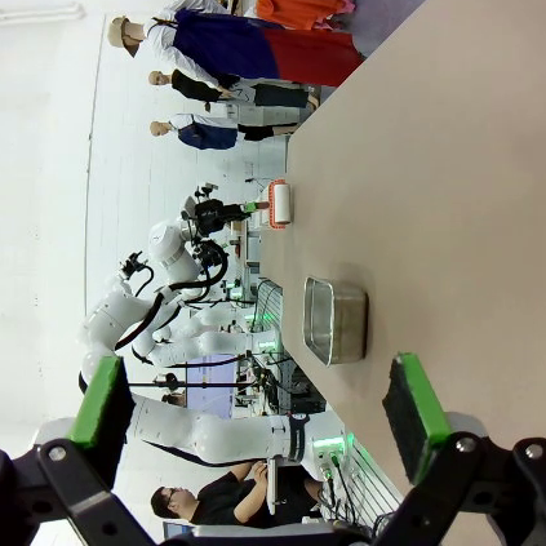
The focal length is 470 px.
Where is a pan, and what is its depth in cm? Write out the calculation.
Position in the image: (336, 320)
Edge pixels: (336, 280), (336, 364)
Span in the image = 364 - 280 = 84 px
Real span ≈ 12.3 cm
Depth = focal length × real span / span in the image = 470 × 12.3 / 84 = 68.8 cm
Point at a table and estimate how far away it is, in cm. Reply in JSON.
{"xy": [523, 185], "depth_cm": 33.6}
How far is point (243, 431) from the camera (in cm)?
109.1
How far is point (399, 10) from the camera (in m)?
2.455
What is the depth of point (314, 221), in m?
1.002
